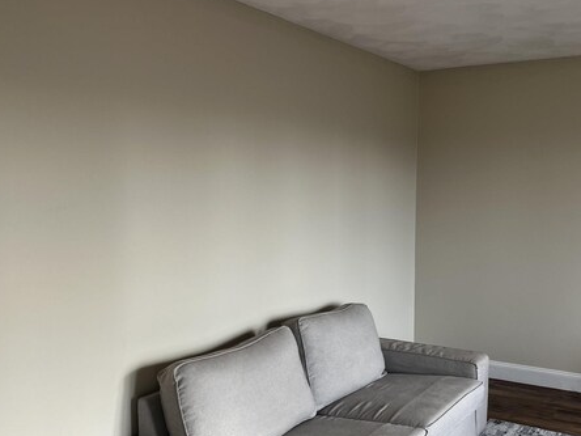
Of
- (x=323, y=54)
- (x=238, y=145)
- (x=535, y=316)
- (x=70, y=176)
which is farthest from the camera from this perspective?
(x=535, y=316)

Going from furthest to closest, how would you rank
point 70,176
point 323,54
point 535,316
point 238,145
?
point 535,316, point 323,54, point 238,145, point 70,176

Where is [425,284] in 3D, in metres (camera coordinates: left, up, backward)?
(-1.13, -0.56, -5.16)

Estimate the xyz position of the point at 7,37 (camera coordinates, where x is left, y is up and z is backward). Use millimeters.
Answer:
(961, 612, -2205)

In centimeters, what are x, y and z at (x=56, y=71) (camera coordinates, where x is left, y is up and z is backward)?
(85, 54, -237)

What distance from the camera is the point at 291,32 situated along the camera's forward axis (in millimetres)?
3641

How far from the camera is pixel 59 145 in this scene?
93.7 inches

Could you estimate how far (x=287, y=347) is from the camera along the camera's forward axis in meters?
3.07

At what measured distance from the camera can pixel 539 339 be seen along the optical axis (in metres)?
4.65

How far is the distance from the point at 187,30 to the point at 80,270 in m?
1.21

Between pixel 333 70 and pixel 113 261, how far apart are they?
6.83ft

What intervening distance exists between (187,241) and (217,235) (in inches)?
8.5

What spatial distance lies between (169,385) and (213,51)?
158 centimetres

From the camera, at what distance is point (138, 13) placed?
2.68 metres

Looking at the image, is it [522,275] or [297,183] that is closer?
[297,183]

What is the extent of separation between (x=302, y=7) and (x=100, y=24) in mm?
1167

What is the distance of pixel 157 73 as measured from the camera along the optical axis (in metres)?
2.77

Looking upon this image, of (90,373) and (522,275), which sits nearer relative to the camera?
(90,373)

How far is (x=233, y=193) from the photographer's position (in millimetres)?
3212

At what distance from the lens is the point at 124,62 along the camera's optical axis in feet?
8.61

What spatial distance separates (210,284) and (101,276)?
25.8 inches

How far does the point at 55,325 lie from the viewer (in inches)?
93.3

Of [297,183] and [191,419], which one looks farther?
[297,183]
